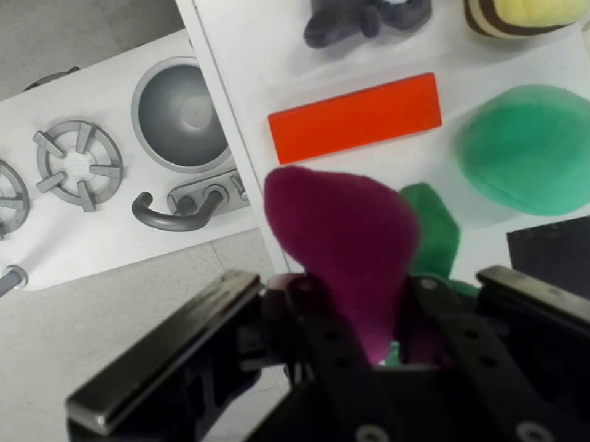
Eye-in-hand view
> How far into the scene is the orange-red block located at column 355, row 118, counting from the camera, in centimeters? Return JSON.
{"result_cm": 24.8}
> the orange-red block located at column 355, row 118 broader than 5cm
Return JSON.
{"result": false}
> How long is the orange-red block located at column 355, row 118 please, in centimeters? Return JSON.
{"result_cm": 9.1}
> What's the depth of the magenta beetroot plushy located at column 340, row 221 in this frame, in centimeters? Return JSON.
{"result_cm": 15.1}
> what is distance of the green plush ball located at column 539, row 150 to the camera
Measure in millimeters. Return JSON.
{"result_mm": 203}
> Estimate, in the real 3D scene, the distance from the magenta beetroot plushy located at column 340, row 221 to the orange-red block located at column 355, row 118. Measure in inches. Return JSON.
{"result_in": 4.5}
